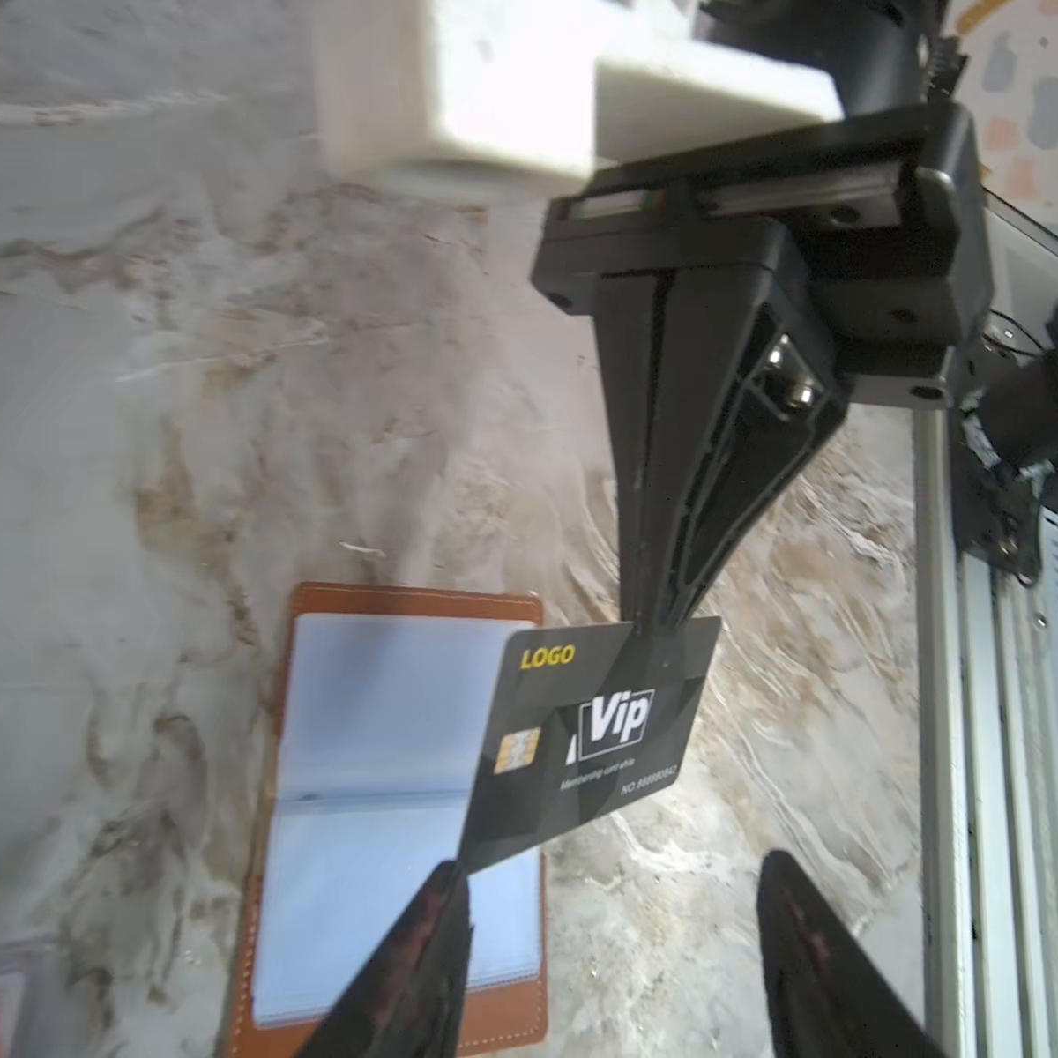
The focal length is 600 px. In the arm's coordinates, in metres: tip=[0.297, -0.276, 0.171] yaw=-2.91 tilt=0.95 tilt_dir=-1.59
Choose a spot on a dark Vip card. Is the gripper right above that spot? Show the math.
Dark Vip card: pixel (597, 689)
Going straight down, the gripper lands at: (473, 879)
Offset right in the image ≈ 0.009 m
Offset up in the image ≈ 0.040 m
Image right, in the arm's axes = (cos(yaw), sin(yaw)) = (cos(-2.91), sin(-2.91)) = (-0.973, -0.230)
Image up, in the arm's axes = (-sin(yaw), cos(yaw)) = (0.230, -0.973)
Move = offset right × image right + offset up × image up = 0.009 × (-0.973, -0.230) + 0.040 × (0.230, -0.973) = (0.000, -0.041) m
Target = tip + move = (0.297, -0.276) + (0.000, -0.041) = (0.297, -0.317) m
Length of the move = √(0.000² + (-0.041)²) = 0.041 m
Lined up (within 0.02 m)? 0.041 ≥ 0.02, so no
